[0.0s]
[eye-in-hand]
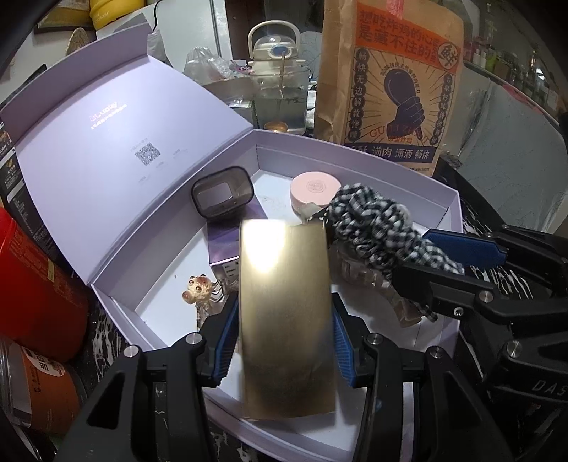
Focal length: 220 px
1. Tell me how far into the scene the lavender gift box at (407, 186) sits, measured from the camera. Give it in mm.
175
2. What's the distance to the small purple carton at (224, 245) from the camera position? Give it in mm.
147
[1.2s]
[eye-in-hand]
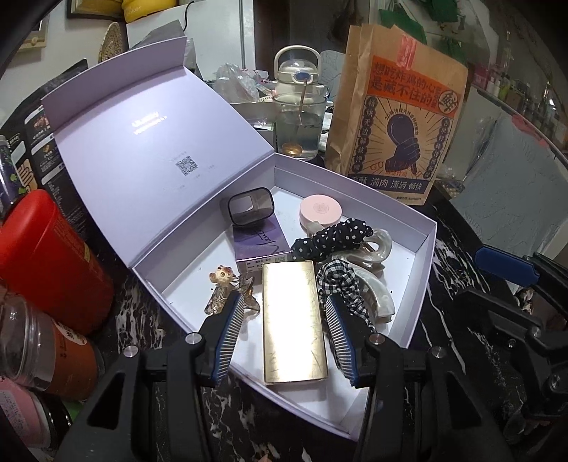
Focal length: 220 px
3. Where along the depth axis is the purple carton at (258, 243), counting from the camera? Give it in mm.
204
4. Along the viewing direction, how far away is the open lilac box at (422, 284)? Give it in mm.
161
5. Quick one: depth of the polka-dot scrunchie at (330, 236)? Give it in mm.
190
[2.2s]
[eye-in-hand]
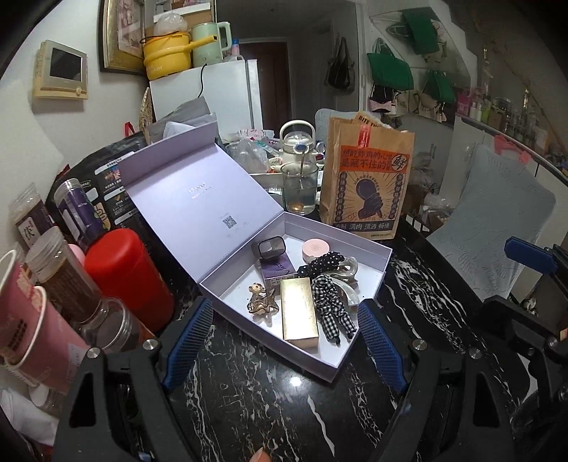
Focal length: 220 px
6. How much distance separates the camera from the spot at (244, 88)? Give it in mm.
826
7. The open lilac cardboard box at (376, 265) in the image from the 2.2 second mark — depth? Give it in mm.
365
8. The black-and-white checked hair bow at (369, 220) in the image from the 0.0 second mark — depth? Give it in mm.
109
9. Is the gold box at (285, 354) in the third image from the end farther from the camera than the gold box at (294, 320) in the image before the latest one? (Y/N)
N
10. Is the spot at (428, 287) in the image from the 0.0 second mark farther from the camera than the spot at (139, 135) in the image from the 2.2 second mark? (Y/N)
N
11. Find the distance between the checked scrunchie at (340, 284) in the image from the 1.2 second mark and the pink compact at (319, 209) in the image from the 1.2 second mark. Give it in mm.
110
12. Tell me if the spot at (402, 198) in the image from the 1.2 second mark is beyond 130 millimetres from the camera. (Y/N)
Y
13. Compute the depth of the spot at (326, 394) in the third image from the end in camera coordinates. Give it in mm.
80
